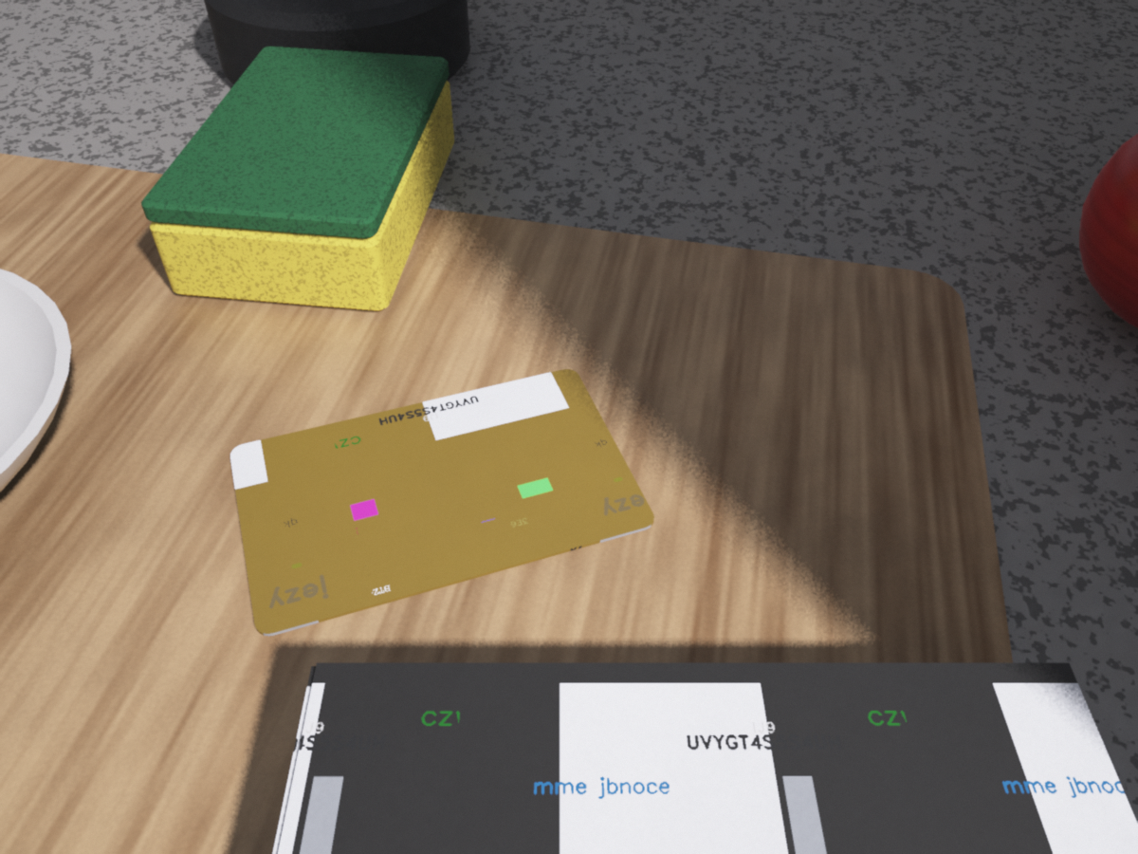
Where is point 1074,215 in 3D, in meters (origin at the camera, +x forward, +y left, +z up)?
(0.294, -0.159, 0.066)

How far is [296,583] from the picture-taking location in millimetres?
193

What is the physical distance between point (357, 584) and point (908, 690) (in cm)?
10.8

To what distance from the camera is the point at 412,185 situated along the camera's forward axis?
268mm

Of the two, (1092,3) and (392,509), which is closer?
(392,509)

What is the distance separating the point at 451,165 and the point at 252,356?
4.16 inches

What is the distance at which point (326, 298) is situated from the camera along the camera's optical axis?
0.826ft

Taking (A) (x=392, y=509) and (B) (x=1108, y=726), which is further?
(A) (x=392, y=509)

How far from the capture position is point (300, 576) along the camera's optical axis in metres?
0.19

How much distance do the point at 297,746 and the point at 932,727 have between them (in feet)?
0.31

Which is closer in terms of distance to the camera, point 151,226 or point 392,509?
point 392,509

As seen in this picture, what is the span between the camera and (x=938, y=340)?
250 mm

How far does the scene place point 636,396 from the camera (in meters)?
0.23

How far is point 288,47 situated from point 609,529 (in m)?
0.20

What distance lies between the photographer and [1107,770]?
0.448 ft

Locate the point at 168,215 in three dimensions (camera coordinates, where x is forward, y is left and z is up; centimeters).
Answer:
(23.8, 10.2, 5.4)

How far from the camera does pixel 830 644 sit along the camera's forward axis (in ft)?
0.61
